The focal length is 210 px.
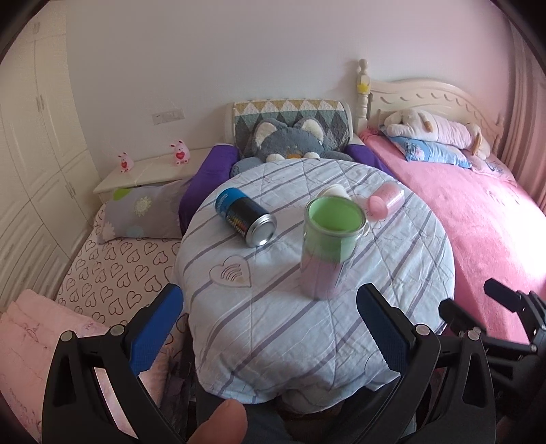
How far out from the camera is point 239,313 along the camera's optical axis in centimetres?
26.7

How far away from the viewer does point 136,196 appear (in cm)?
104.1

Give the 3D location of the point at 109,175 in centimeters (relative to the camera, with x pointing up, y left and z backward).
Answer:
(40.7, 129.2, -132.1)

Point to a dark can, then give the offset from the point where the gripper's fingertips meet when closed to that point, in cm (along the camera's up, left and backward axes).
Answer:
(246,218), offset (4.6, 3.4, -20.2)

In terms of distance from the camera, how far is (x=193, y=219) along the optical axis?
43.8 centimetres

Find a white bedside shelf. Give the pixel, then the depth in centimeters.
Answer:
(150,174), 119.9 centimeters

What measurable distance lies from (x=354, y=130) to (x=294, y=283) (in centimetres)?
129.3

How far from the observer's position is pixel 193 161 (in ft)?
4.096

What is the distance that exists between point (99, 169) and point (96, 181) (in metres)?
0.113

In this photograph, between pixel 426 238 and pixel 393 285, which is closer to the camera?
pixel 393 285

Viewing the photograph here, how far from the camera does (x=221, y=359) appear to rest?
259mm

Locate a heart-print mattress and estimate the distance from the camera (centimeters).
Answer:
(116, 273), 83.7 centimeters

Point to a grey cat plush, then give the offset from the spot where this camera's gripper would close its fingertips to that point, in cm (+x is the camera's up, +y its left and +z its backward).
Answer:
(287, 143), offset (44.1, -9.6, -86.9)

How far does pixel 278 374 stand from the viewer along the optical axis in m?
0.226

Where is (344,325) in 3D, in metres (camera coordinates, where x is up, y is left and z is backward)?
(-0.132, -0.100, -0.242)

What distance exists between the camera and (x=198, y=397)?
30.2 cm

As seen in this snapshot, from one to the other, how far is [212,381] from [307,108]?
49.73 inches

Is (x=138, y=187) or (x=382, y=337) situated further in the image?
(x=138, y=187)

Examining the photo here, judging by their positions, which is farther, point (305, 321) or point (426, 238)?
point (426, 238)

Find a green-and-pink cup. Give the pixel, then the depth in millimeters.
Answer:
[328,249], 209 millimeters

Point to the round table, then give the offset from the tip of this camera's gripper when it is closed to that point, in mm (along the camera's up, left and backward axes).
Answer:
(307,328), offset (-98, -51, -114)

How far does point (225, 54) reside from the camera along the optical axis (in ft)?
3.150

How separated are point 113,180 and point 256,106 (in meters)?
1.156
